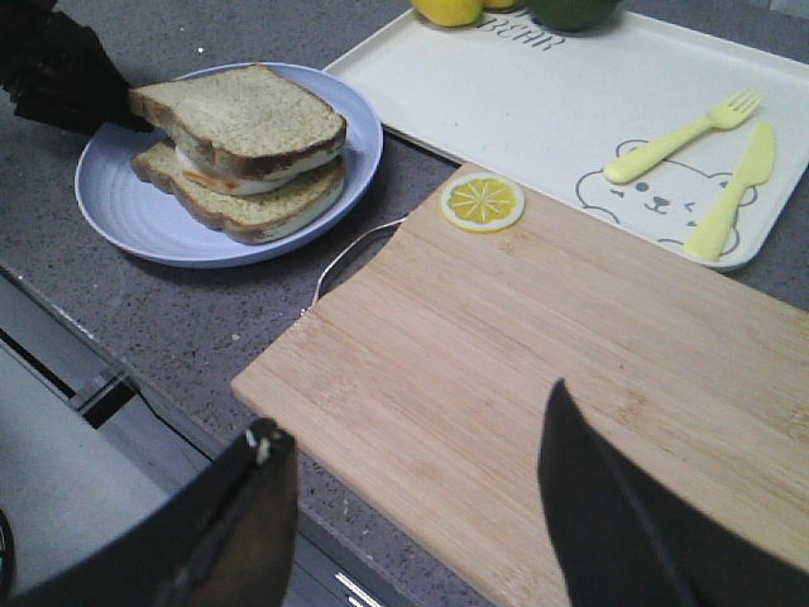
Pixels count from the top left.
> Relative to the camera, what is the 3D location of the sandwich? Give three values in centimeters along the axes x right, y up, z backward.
(-9.7, 8.2, -40.3)
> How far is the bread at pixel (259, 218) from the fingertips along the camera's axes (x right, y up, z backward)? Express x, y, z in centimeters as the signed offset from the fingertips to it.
(-10.0, 8.0, -31.1)
